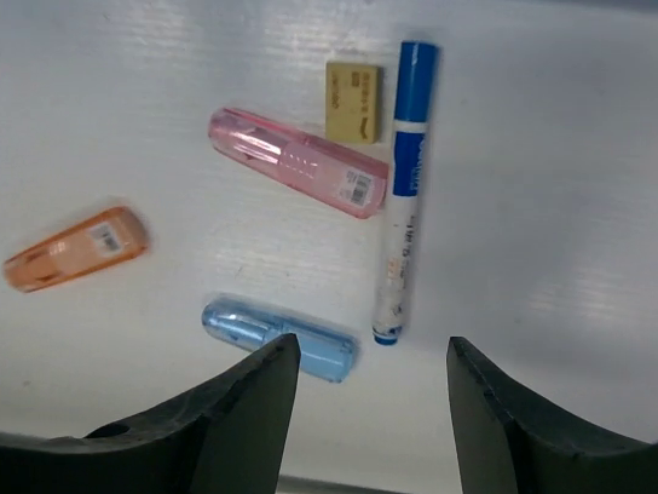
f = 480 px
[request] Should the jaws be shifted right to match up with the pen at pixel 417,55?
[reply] yes
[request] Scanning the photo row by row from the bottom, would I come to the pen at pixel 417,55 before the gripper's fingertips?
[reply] no
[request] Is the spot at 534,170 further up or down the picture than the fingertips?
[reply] up
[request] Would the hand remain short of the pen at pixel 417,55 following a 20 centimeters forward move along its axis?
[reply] no
